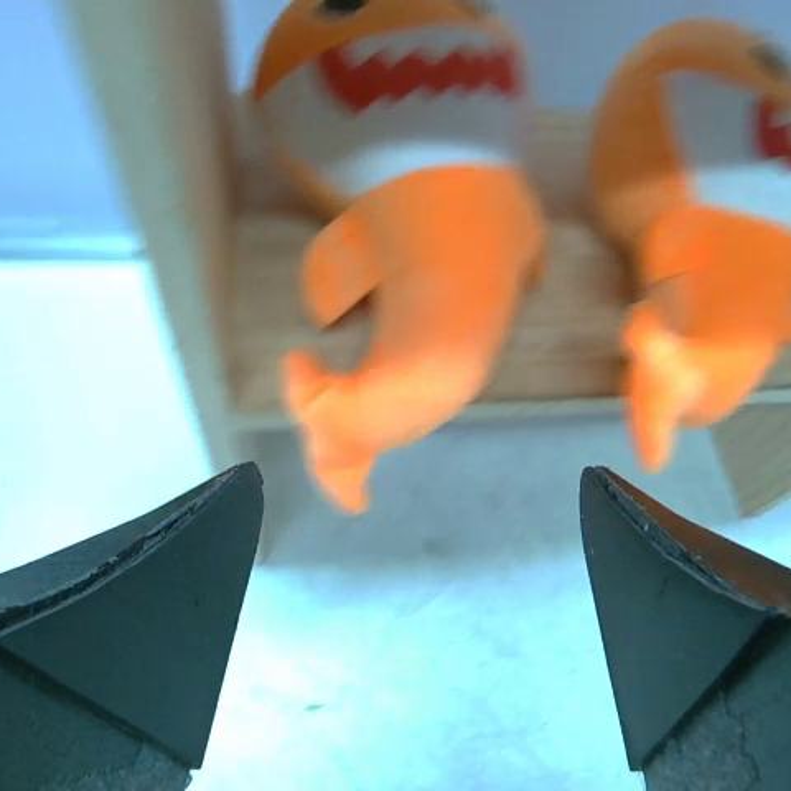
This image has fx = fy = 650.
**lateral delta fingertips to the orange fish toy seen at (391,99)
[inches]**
Left 0.7 in.

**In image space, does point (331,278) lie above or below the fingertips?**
Above.

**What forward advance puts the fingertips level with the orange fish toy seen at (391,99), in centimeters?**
~15.1 cm.

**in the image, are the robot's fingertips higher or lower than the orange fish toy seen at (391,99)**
Lower.

